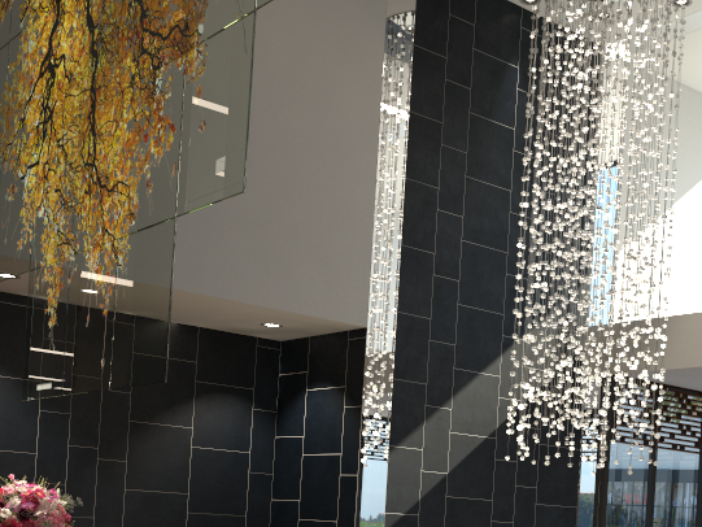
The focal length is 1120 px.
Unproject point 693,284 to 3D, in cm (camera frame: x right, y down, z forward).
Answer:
(361, 22, 1185)

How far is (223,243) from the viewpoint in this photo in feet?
28.1

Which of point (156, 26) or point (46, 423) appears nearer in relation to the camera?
point (156, 26)

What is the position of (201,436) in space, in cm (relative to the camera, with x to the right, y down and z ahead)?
(-129, 148, 963)

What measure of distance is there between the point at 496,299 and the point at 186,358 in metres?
2.78

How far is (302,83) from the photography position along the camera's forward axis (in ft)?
30.2

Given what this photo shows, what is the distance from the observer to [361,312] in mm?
9210

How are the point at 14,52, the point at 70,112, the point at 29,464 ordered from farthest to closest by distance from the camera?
the point at 29,464, the point at 14,52, the point at 70,112

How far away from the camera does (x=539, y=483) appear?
10.2 metres

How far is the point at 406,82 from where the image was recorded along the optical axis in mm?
9835

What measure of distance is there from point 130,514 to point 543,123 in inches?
203

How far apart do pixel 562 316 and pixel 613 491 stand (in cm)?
216

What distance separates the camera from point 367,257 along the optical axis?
933 cm

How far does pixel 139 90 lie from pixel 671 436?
27.3ft

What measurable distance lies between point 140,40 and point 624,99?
221 inches

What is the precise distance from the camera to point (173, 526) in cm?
934

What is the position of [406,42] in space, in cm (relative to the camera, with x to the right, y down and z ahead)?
(48, -178, 989)

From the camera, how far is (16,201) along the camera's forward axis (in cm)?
531

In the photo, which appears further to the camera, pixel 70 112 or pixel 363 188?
pixel 363 188

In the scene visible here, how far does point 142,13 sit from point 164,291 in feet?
3.63

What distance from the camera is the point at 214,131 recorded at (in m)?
3.85

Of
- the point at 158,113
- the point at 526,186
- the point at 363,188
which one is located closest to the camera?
the point at 158,113
